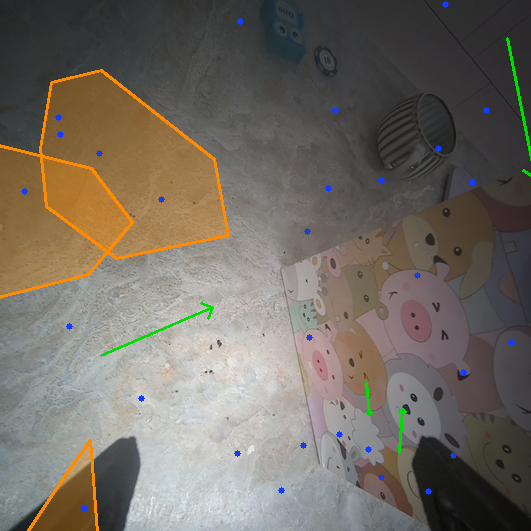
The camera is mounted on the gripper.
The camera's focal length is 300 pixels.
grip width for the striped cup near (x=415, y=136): 0.11 metres
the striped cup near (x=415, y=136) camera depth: 0.39 metres
